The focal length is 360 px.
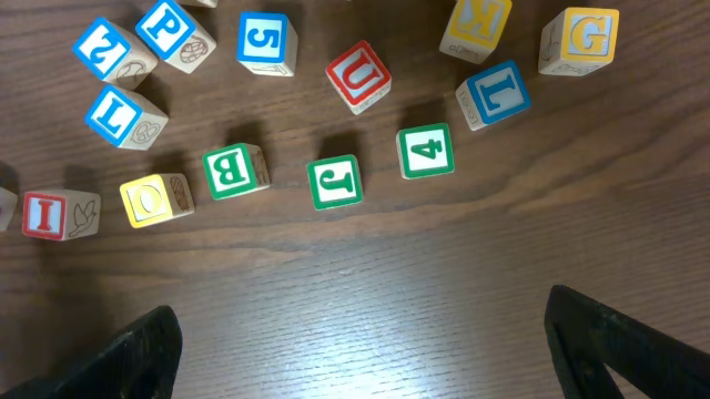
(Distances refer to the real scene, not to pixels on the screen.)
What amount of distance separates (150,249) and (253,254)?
0.256ft

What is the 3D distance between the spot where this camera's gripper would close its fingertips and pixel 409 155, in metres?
0.14

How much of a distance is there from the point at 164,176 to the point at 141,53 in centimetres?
8.3

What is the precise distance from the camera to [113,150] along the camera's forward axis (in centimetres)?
26.1

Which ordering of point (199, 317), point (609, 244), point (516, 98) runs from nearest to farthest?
point (516, 98), point (609, 244), point (199, 317)

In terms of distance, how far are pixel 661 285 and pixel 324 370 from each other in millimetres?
239

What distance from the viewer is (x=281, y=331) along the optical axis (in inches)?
10.26

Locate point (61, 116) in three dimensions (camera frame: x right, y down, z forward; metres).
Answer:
(-0.213, -0.059, 0.262)

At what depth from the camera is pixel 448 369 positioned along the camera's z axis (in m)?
0.25

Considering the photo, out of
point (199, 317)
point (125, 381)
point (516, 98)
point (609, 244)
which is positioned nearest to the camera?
point (125, 381)

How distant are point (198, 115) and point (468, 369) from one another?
263 mm

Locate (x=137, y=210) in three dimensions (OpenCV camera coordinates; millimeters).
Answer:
(-138, 8, 230)

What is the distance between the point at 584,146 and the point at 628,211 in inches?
2.07

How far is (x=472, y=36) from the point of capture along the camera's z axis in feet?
0.69

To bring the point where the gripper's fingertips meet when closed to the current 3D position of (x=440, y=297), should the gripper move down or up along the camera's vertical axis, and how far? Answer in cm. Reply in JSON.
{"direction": "down", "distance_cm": 3.5}

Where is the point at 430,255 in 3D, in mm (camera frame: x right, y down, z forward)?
(55, 40, 250)

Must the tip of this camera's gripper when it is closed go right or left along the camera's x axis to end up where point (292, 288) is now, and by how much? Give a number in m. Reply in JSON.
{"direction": "left", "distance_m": 0.042}

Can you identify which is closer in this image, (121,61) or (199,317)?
(121,61)

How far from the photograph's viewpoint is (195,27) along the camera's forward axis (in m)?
0.22

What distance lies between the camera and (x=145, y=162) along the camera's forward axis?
259 millimetres

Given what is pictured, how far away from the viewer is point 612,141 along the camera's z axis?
0.24m

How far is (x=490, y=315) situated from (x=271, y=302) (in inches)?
6.12

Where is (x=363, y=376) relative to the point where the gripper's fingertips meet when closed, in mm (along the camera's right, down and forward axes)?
(9, 94, 164)

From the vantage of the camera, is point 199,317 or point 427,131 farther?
point 199,317

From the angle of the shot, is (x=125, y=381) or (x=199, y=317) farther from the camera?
(x=199, y=317)

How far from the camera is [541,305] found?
24.7 cm

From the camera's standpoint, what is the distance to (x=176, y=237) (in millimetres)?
261
